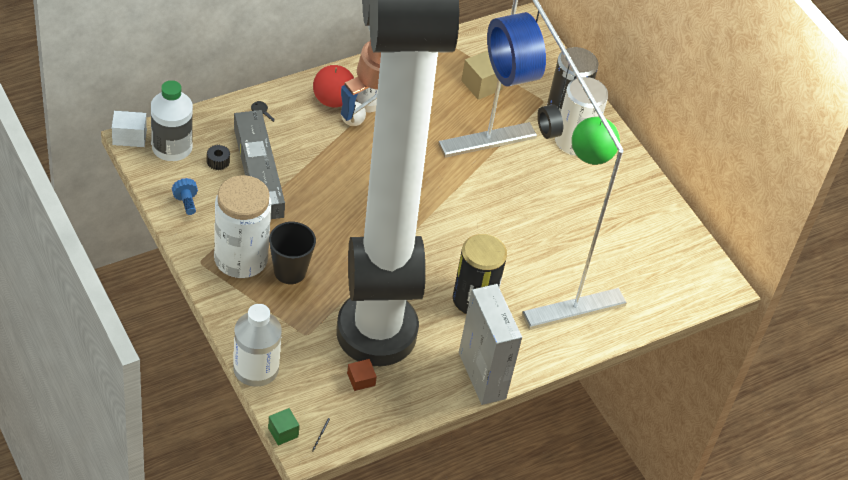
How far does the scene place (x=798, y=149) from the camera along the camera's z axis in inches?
95.77

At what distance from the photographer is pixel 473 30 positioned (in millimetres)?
2923

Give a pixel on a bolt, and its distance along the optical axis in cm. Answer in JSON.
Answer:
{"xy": [185, 193], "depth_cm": 259.6}

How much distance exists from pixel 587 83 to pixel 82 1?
2.762 ft

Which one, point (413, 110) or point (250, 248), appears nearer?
point (413, 110)

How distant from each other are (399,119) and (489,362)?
0.408 meters

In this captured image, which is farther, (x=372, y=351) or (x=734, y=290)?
(x=734, y=290)

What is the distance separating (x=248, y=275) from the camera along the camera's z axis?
2.531m

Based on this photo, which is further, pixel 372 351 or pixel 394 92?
pixel 372 351

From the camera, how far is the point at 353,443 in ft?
7.812

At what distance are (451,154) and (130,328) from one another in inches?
34.66

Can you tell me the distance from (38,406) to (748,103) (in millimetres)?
1156

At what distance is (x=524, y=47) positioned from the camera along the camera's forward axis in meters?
2.447

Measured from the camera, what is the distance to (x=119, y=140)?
266.8 centimetres

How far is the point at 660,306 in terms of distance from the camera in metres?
2.591

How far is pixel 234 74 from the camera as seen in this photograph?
10.287 ft

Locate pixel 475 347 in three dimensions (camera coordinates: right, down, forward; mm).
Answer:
(73, 152, 2416)

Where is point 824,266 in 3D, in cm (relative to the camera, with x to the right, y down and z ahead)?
(83.7, 5.5, 357.1)
